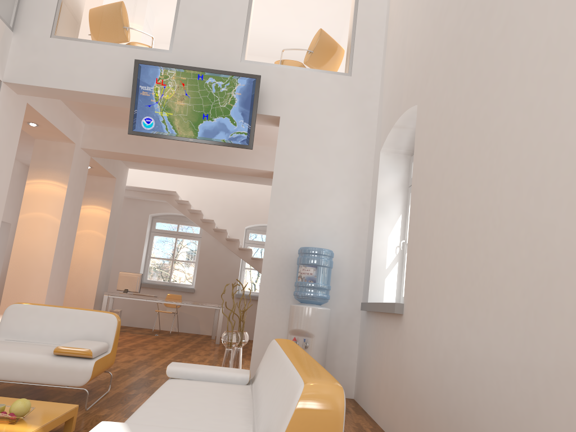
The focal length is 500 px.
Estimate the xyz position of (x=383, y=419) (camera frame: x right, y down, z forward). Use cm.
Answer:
(76, 163, 400)

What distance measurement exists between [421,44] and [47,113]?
16.7 feet

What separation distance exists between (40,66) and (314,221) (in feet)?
11.7

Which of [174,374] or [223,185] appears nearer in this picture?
[174,374]

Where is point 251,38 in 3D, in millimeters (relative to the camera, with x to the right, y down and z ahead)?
(-428, -2094, 5886)

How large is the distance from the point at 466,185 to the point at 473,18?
1067mm

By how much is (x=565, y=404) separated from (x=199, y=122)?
4.60 metres

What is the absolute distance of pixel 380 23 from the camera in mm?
5981

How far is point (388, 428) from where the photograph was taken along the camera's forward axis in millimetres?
3813

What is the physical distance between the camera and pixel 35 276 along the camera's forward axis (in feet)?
24.5

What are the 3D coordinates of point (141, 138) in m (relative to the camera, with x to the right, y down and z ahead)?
(-2.38, -1.27, 8.11)

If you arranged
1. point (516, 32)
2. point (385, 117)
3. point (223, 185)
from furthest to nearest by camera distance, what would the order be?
point (223, 185) > point (385, 117) > point (516, 32)

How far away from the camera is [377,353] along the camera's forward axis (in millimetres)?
4460

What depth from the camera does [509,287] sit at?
221cm

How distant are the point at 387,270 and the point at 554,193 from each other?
3.30 meters

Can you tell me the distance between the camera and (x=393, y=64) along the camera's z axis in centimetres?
525

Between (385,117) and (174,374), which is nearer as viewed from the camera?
(174,374)

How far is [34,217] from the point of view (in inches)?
299

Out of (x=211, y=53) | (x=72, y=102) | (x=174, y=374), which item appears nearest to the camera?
(x=174, y=374)

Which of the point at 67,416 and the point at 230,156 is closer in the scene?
the point at 67,416

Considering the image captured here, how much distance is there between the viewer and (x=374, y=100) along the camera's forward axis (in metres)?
5.81

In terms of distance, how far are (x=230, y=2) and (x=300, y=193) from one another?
2.45m

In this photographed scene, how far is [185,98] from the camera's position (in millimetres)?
5506
